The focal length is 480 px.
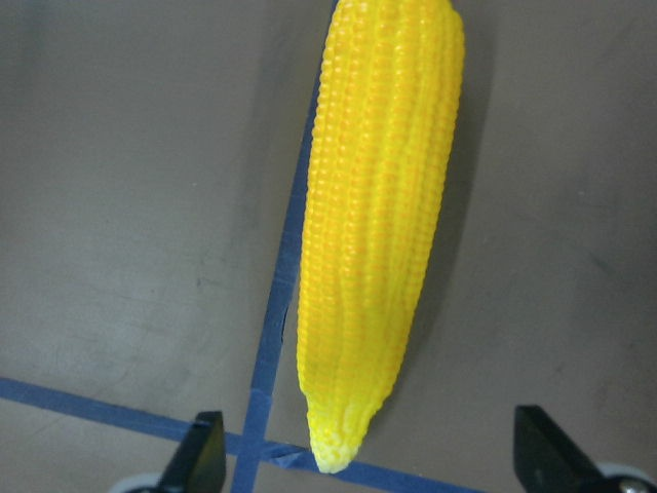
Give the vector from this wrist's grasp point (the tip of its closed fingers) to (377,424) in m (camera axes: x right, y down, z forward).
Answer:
(0.009, 0.019, 0.048)

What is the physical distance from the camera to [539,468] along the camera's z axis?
0.422ft

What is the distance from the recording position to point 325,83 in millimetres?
168

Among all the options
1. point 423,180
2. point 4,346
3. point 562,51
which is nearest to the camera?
point 423,180

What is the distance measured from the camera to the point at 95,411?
0.701 feet

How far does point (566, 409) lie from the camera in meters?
0.20

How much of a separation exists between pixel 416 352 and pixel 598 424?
0.08 m

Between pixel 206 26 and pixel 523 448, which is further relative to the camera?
pixel 206 26

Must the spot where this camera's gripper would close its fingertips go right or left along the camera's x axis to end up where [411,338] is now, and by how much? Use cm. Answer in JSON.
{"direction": "right", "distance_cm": 2.3}

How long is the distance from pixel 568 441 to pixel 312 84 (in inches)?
6.16

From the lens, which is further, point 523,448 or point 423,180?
point 423,180

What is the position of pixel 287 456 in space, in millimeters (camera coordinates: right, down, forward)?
(-19, 92, 211)

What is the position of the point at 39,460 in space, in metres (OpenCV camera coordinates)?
(-0.133, 0.097, 0.217)

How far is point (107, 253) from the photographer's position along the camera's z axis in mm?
208

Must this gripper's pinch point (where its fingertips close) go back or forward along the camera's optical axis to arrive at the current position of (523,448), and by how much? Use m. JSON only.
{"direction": "back", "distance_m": 0.021}

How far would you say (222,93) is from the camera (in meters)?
0.20

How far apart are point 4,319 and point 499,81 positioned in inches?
9.39

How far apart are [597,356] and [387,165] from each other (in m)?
0.13

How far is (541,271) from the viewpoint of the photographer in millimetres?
200

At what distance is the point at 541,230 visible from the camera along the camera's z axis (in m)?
0.20

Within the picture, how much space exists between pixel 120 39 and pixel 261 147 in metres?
0.07

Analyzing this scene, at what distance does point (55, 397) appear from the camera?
21.4 cm

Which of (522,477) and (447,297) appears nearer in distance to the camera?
(522,477)

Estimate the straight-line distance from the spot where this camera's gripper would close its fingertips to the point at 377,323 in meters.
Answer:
0.03

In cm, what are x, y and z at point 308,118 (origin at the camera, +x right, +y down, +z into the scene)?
(-0.9, -5.4, 20.0)

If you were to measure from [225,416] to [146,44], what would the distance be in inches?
6.45

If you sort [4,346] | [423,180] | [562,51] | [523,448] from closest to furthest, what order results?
[523,448]
[423,180]
[562,51]
[4,346]
